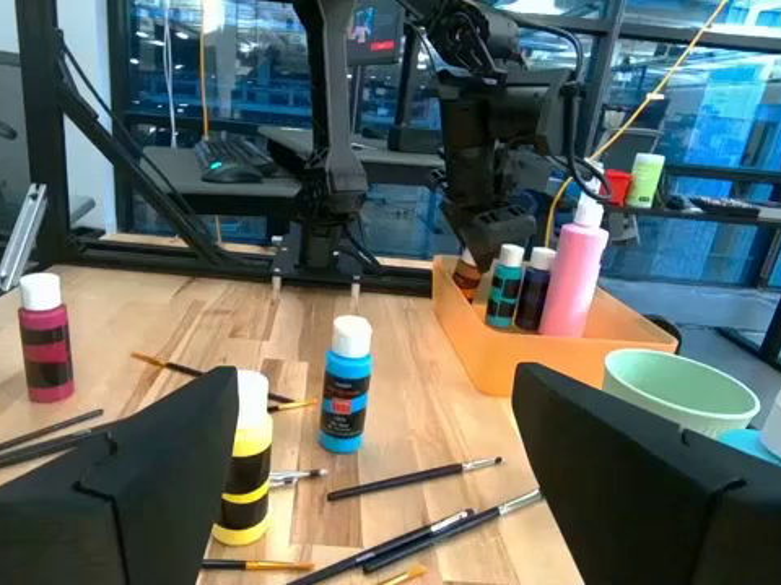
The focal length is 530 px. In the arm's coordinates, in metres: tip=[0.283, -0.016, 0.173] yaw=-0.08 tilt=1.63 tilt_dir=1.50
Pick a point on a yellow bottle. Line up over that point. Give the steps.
Yellow bottle: at (239, 525)
Going straight down, the gripper lands: below the picture
Error right in the picture ≈ -0.050 m
Error up in the picture ≈ 0.144 m
Picture right, in the arm's axes = (cos(yaw), sin(yaw)) = (cos(-0.08), sin(-0.08)) = (0.997, -0.080)
Picture up, in the arm's axes = (-sin(yaw), cos(yaw)) = (0.080, 0.997)
Move = error right × picture right + error up × picture up = -0.050 × (0.997, -0.080) + 0.144 × (0.080, 0.997) = (-0.038, 0.148) m
Goal = tip + move = (0.283, -0.016) + (-0.038, 0.148) = (0.245, 0.132) m
Length of the move = √((-0.038)² + 0.148²) = 0.153 m
Already lined up (within 0.02 m)? 0.153 ≥ 0.02, so no
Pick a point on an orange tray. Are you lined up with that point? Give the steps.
Orange tray: at (493, 350)
Going straight down, the gripper lands: below the picture
Error right in the picture ≈ 0.142 m
Error up in the picture ≈ 0.337 m
Picture right, in the arm's axes = (cos(yaw), sin(yaw)) = (cos(-0.08), sin(-0.08)) = (0.997, -0.080)
Picture up, in the arm's axes = (-sin(yaw), cos(yaw)) = (0.080, 0.997)
Move = error right × picture right + error up × picture up = 0.142 × (0.997, -0.080) + 0.337 × (0.080, 0.997) = (0.169, 0.325) m
Goal = tip + move = (0.283, -0.016) + (0.169, 0.325) = (0.452, 0.309) m
Length of the move = √(0.169² + 0.325²) = 0.366 m
Lined up (within 0.02 m)? 0.366 ≥ 0.02, so no
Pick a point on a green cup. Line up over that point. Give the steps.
Green cup: at (659, 381)
Going straight down, the gripper lands: below the picture
Error right in the picture ≈ 0.216 m
Error up in the picture ≈ 0.219 m
Picture right, in the arm's axes = (cos(yaw), sin(yaw)) = (cos(-0.08), sin(-0.08)) = (0.997, -0.080)
Picture up, in the arm's axes = (-sin(yaw), cos(yaw)) = (0.080, 0.997)
Move = error right × picture right + error up × picture up = 0.216 × (0.997, -0.080) + 0.219 × (0.080, 0.997) = (0.233, 0.201) m
Goal = tip + move = (0.283, -0.016) + (0.233, 0.201) = (0.516, 0.185) m
Length of the move = √(0.233² + 0.201²) = 0.308 m
Already lined up (within 0.02 m)? 0.308 ≥ 0.02, so no
